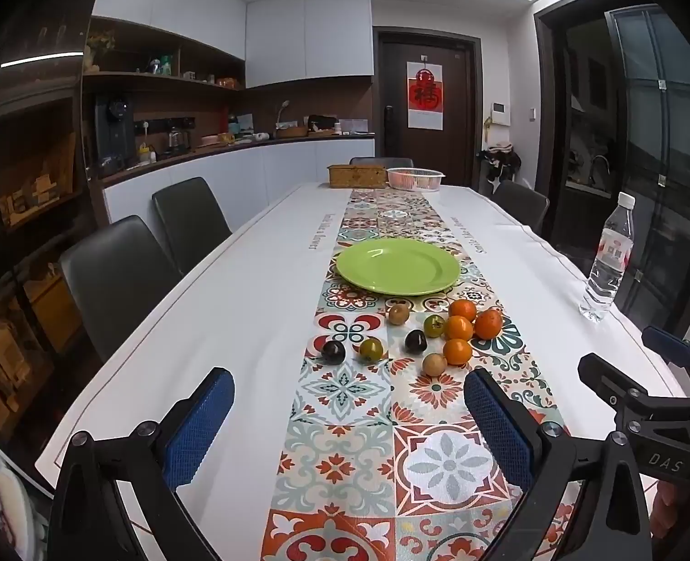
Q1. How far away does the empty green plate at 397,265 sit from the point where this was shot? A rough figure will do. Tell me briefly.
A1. 0.5 m or so.

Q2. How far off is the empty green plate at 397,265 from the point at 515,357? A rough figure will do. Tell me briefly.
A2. It comes to 0.3 m.

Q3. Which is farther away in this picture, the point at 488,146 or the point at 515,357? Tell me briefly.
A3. The point at 488,146, it's more distant.

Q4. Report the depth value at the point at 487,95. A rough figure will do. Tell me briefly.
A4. It's roughly 1.9 m from the lens.

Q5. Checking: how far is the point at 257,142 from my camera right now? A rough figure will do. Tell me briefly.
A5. 2.0 m, roughly.

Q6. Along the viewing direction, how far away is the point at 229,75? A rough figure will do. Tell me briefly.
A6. Depth: 1.8 m.

